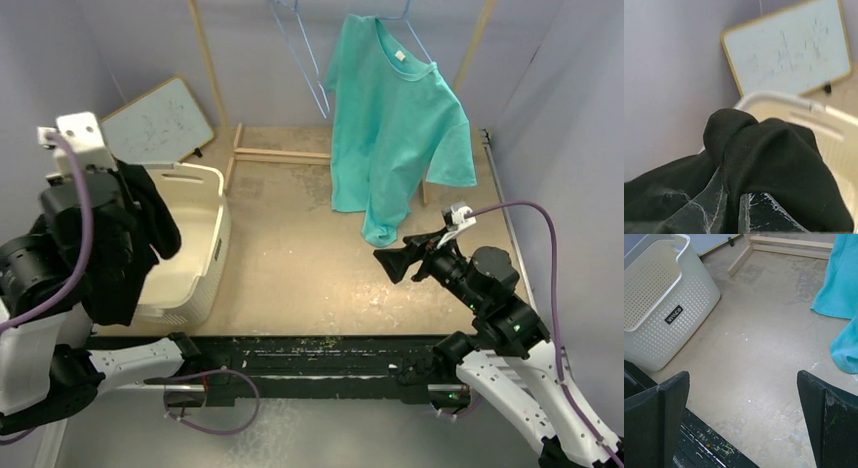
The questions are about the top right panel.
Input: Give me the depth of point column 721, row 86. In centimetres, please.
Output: The camera is 71.3 cm from point column 721, row 86.
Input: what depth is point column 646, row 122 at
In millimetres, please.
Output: Its depth is about 504 mm.
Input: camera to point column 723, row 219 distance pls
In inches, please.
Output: Depth: 3.2 in.
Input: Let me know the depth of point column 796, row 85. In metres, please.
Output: Around 0.740 m.
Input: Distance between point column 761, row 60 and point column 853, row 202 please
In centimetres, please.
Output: About 37.0 cm.
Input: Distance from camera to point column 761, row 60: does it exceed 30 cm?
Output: Yep.
